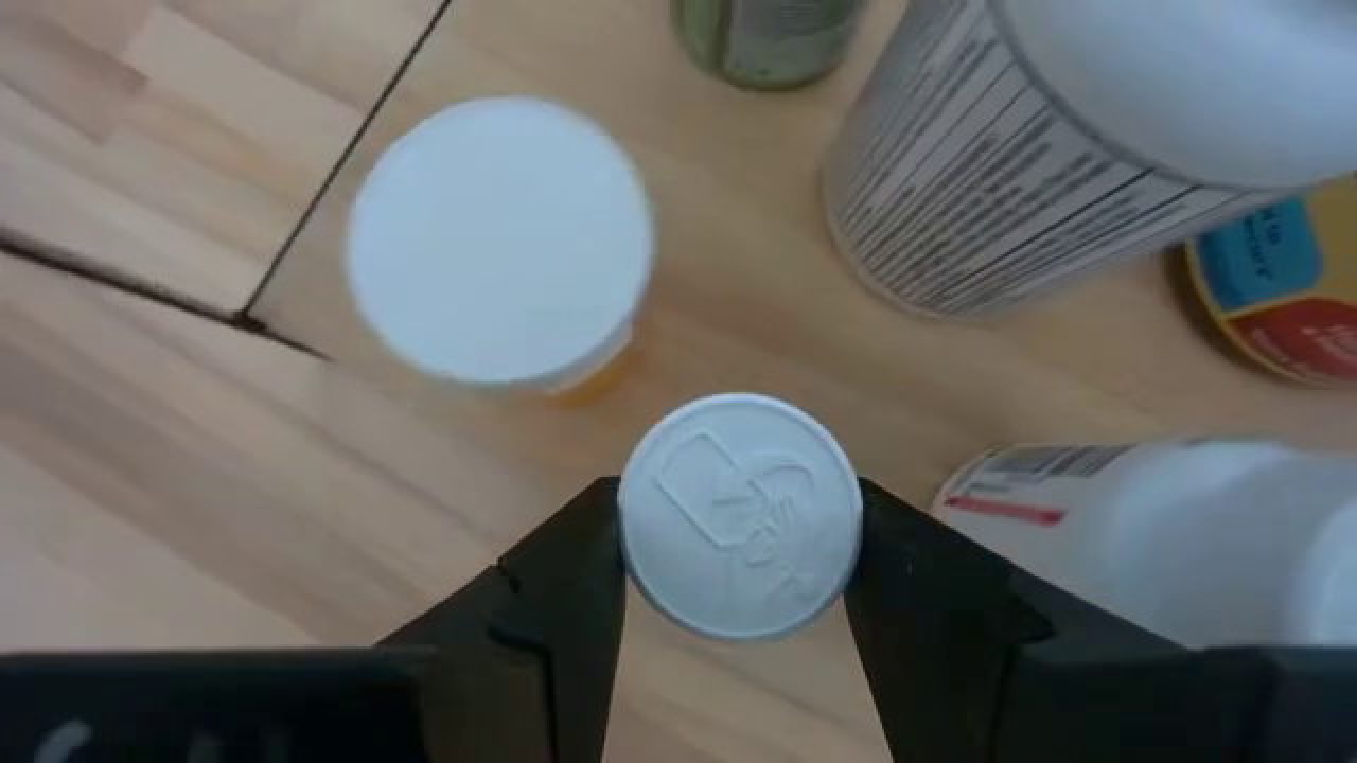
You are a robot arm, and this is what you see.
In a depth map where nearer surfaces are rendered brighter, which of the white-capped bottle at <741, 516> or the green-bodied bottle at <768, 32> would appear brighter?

the white-capped bottle

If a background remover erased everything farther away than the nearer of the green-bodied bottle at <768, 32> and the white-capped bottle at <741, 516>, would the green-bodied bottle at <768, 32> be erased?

yes

